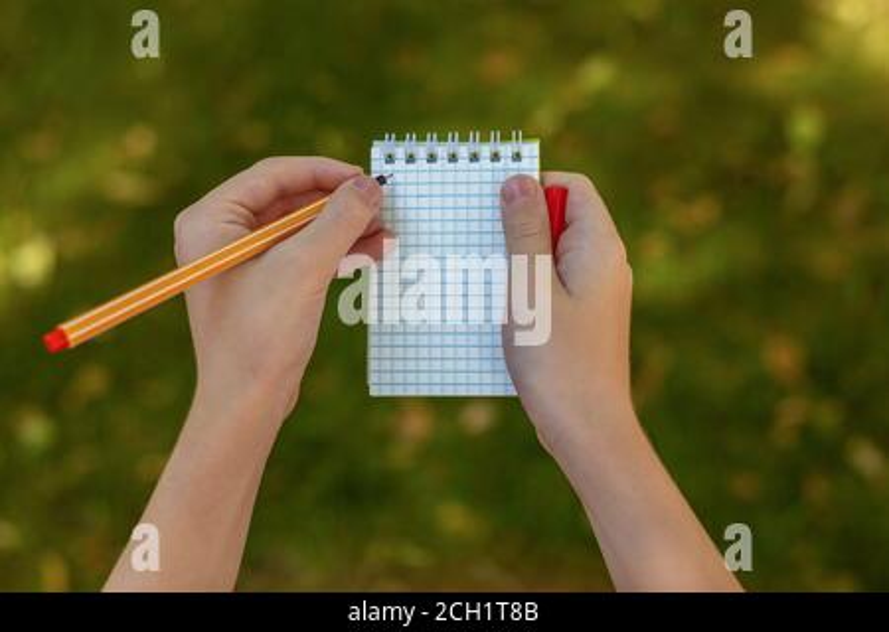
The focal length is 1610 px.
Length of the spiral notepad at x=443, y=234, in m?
about 0.11 m
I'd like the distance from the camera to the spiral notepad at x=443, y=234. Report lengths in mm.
about 707 mm
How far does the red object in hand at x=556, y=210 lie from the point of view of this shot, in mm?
about 701 mm
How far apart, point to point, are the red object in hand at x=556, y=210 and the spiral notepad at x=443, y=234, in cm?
about 5 cm
